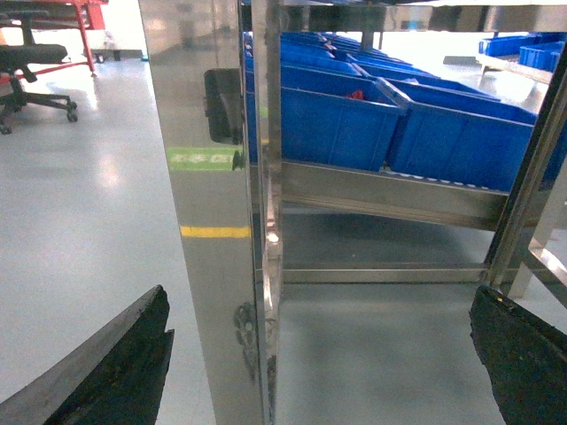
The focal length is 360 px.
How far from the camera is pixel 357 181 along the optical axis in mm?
835

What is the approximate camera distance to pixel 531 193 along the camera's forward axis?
2.496 feet

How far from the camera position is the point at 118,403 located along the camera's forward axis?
0.074 m

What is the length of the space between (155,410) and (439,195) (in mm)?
869

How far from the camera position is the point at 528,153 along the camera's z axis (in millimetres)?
759

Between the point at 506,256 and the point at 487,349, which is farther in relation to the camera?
the point at 506,256

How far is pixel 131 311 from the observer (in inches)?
3.30

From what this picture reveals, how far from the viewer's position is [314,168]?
2.678 ft

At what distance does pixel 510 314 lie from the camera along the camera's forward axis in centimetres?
8.4

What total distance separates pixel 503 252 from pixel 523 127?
0.977 feet

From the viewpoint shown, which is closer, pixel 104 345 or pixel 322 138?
pixel 104 345

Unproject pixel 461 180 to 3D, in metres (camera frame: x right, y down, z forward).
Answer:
(0.436, -0.103, 0.904)

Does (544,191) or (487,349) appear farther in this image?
(544,191)

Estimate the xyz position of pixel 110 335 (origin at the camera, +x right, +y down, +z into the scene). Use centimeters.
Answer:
(-3.8, 2.5, 7.6)

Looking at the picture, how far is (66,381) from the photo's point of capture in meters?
0.065

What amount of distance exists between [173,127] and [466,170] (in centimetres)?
88.8

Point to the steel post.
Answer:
(217,213)

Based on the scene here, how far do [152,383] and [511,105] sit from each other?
1243mm
